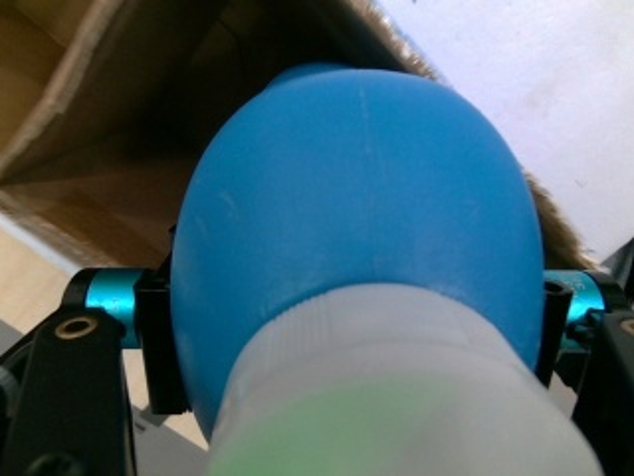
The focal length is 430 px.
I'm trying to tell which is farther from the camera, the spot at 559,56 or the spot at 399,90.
The spot at 559,56.
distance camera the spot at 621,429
Approx. 7.3 cm.
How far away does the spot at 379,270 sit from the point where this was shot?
Approx. 7.6 cm.
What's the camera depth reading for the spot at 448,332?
Approx. 6.4 cm.
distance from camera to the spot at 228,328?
Approx. 8.0 cm.
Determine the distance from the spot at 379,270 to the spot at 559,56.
Approx. 25.4 cm.
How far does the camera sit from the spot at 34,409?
Approx. 6.2 cm.
